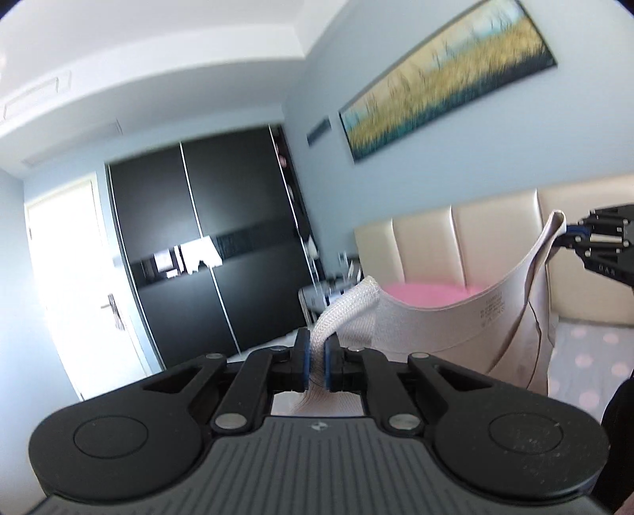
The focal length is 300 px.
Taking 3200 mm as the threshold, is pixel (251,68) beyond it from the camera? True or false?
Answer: False.
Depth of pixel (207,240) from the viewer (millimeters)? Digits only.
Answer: 2547
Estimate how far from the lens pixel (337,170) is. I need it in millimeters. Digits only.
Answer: 2259
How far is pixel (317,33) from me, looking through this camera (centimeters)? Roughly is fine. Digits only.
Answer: 166
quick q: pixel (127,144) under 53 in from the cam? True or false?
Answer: False.
